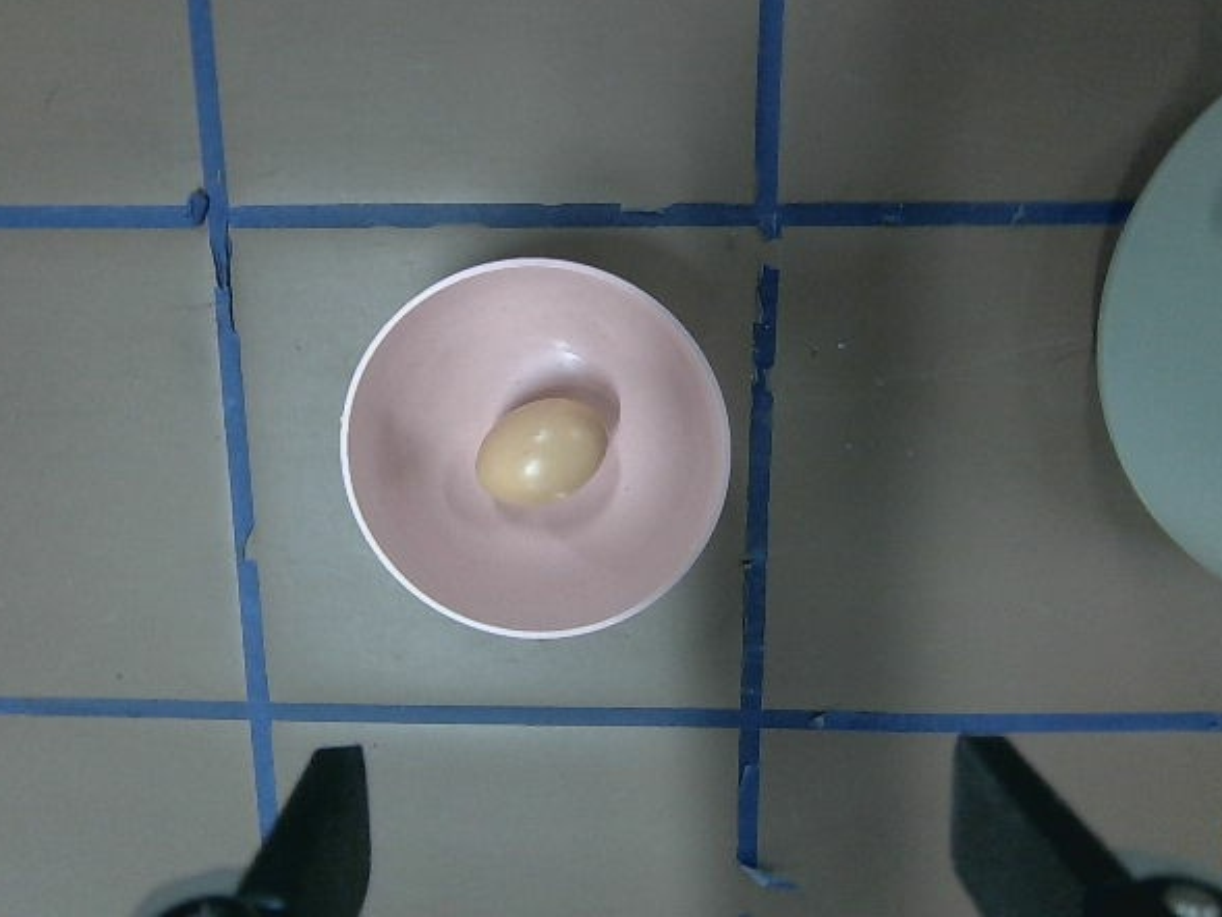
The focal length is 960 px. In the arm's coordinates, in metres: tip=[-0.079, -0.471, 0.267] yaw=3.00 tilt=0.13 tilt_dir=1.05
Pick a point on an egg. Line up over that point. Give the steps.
Egg: at (542, 451)
Where the gripper would land: (635, 418)
Offset right in the image ≈ -0.038 m
Offset up in the image ≈ -0.008 m
Image right, in the arm's axes = (cos(yaw), sin(yaw)) = (cos(3.00), sin(3.00)) = (-0.990, 0.141)
Image up, in the arm's axes = (-sin(yaw), cos(yaw)) = (-0.141, -0.990)
Move = offset right × image right + offset up × image up = -0.038 × (-0.990, 0.141) + (-0.008) × (-0.141, -0.990) = (0.039, 0.003) m
New position = tip + move = (-0.079, -0.471) + (0.039, 0.003) = (-0.040, -0.468) m
Length of the move = √(0.039² + 0.003²) = 0.039 m
Lined up before the move (within 0.02 m)? 0.039 ≥ 0.02, so no
